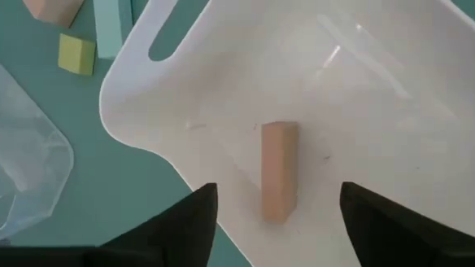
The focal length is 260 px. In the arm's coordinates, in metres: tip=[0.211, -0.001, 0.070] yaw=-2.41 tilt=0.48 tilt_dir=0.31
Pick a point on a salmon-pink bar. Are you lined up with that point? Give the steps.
Salmon-pink bar: pixel (280, 170)
Spot straight below the gripper: (315, 160)
Error right in the picture ≈ -0.014 m
Error up in the picture ≈ -0.002 m
Picture right, in the arm's axes = (cos(yaw), sin(yaw)) = (cos(-2.41), sin(-2.41)) = (-0.744, -0.668)
Picture up, in the arm's axes = (-sin(yaw), cos(yaw)) = (0.668, -0.744)
Move = error right × picture right + error up × picture up = -0.014 × (-0.744, -0.668) + (-0.002) × (0.668, -0.744) = (0.009, 0.011) m
New position = tip + move = (0.211, -0.001) + (0.009, 0.011) = (0.220, 0.010) m
Distance to move = √(0.009² + 0.011²) = 0.014 m
Lined up (within 0.02 m)? 0.014 < 0.02, so yes
